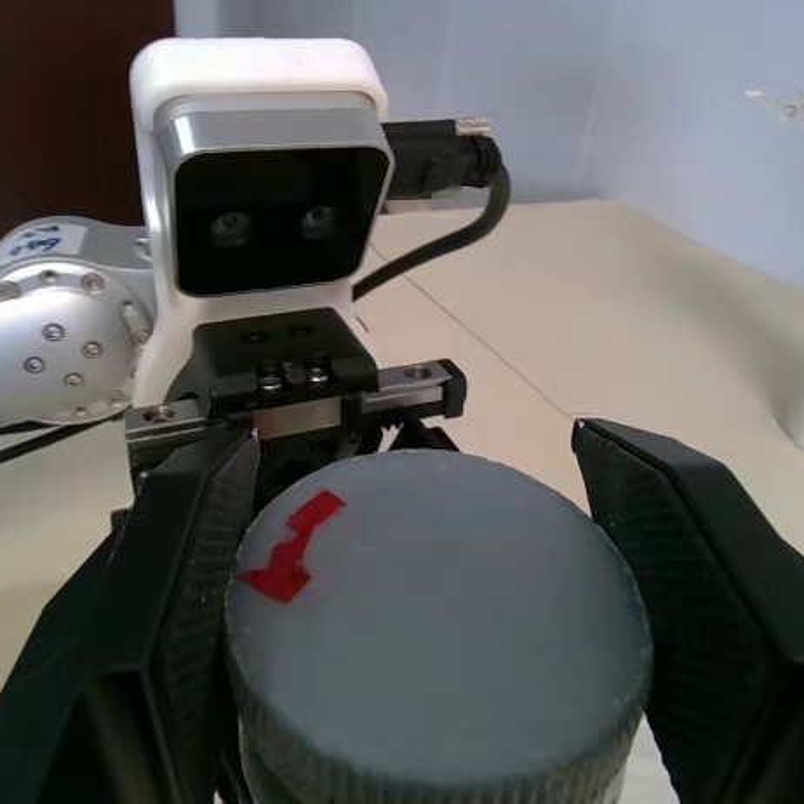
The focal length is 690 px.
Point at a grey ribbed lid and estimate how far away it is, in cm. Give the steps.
Position in the image: (430, 629)
Opposite edges: (227, 627), (648, 627)
Size in pixels = 648 - 227 = 421 px
True size ≈ 4.6 cm
Depth = focal length × true size / size in pixels = 690 × 4.6 / 421 = 7.5 cm
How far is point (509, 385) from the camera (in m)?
0.506
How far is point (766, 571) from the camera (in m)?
0.064
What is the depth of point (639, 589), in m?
0.082
